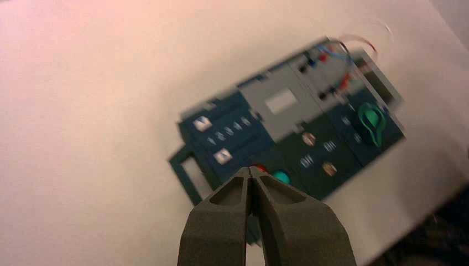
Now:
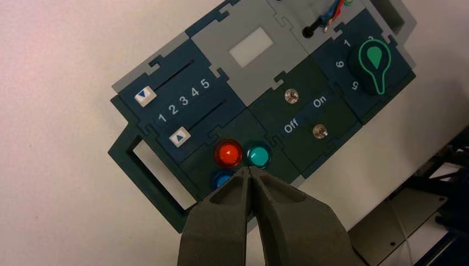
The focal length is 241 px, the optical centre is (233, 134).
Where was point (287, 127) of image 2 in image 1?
[304, 161]
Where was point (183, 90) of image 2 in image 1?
[230, 124]
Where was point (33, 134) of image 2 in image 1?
[104, 146]
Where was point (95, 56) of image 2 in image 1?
[162, 96]
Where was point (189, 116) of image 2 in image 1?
[232, 143]
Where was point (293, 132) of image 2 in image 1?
[308, 165]
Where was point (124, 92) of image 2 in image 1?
[186, 118]
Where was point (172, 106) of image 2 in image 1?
[221, 134]
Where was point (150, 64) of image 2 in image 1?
[209, 103]
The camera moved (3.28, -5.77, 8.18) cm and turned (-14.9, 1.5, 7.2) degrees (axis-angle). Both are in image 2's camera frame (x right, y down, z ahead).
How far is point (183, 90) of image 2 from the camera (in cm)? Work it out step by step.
Match in image 1: (230, 124)
Lens distortion: small
Corrected for the turn = (230, 124) rotated by (14.9, -1.5, -7.2) degrees = (218, 60)
Disparity in x = 218 - 183 = 35 px
Pixels from centre = 218 - 233 = -15 px
Depth = (focal length * move right - pixels from centre * move ahead) / disparity = (241 * 3.28 - (-15) * 8.18) / 35 = (790.48 - (-122.7)) / 35 = 913.18 / 35 = 26.1 cm
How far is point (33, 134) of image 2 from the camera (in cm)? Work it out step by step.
Match in image 1: (104, 146)
Lens distortion: small
Corrected for the turn = (104, 146) rotated by (14.9, -1.5, -7.2) degrees = (93, 100)
Disparity in x = 93 - 33 = 60 px
Pixels from centre = 93 - 233 = -140 px
Depth = (focal length * move right - pixels from centre * move ahead) / disparity = (241 * 3.28 - (-140) * 8.18) / 60 = (790.48 - (-1145.2)) / 60 = 1935.68 / 60 = 32.3 cm
